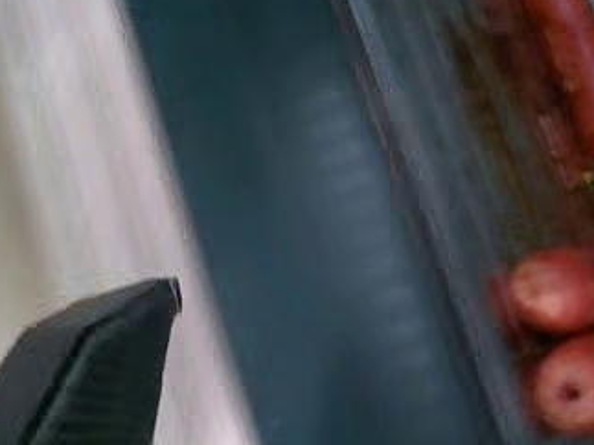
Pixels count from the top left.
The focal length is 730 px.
Of pixel (585, 171) and pixel (8, 433), which is a longer way from the camera?
pixel (585, 171)
